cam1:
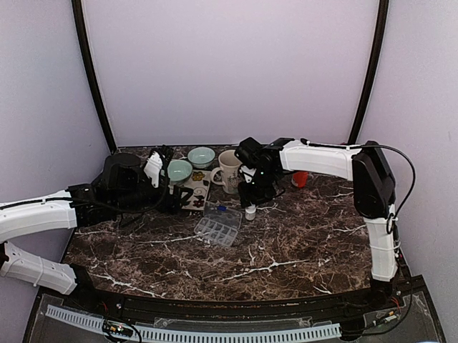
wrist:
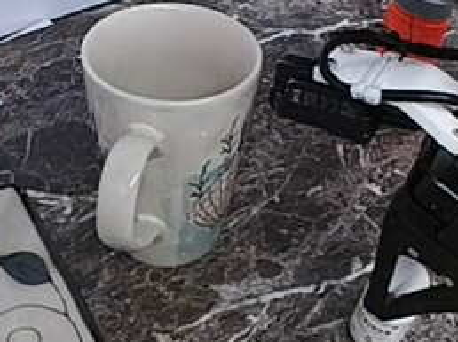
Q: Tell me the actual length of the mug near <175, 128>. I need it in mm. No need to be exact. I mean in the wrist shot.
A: 156 millimetres
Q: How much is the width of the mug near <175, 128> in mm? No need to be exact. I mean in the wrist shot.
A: 74 millimetres
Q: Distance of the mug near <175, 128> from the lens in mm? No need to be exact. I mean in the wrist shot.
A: 280 millimetres
